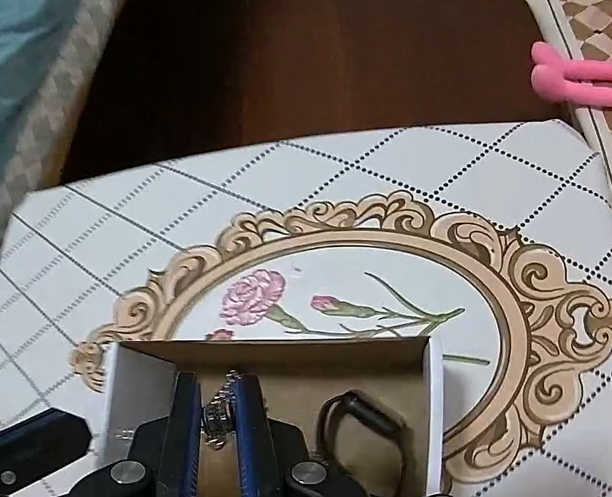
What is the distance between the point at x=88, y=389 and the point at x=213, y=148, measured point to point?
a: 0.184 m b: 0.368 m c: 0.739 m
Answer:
c
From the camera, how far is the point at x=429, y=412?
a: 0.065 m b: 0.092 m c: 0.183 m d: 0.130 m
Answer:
c
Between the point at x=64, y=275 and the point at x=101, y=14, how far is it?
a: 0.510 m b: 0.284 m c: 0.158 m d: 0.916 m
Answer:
a
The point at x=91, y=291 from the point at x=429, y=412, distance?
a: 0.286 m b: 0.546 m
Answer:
a
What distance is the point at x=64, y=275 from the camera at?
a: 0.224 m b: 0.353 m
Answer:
b
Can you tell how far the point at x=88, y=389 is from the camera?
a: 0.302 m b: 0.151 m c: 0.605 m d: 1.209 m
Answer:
a
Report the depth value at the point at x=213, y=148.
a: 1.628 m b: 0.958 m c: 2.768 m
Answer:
b
